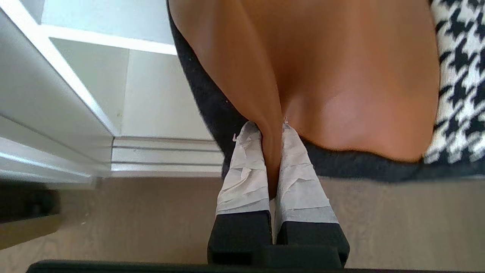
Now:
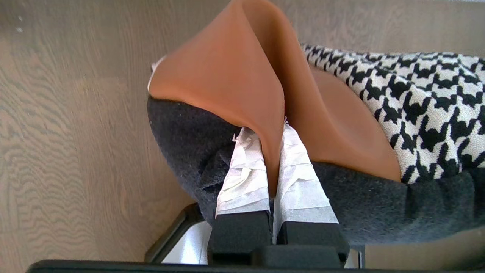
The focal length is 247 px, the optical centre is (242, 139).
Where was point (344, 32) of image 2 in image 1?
[355, 209]
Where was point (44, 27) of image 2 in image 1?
[101, 221]
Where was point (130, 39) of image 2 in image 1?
[165, 227]
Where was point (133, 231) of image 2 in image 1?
out of view
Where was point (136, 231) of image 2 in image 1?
out of view
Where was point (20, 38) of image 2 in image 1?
[81, 230]
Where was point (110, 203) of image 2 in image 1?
out of view
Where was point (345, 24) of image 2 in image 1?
[355, 202]
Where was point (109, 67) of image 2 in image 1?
[143, 251]
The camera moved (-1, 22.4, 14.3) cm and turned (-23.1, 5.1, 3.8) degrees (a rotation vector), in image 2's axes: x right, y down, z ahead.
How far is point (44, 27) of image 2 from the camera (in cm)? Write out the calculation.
Match in image 1: (101, 221)
Lens distortion: small
Without the rotation = (101, 221) rotated by (23.1, -5.1, -3.8) degrees = (82, 130)
Parallax in y = 130 − 27 = 103 px
Pixels from centre = 130 − 139 = -9 px
Depth = (focal length × move down − pixels from centre × move ahead) / parallax = (247 × 22.4 − (-9) × 14.3) / 103 = (5532.8 − (-128.7)) / 103 = 5661.5 / 103 = 55.0 cm
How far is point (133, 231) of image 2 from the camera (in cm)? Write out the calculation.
Match in image 1: out of view, so can't triangulate
Depth by eye ≈ 69.1 cm
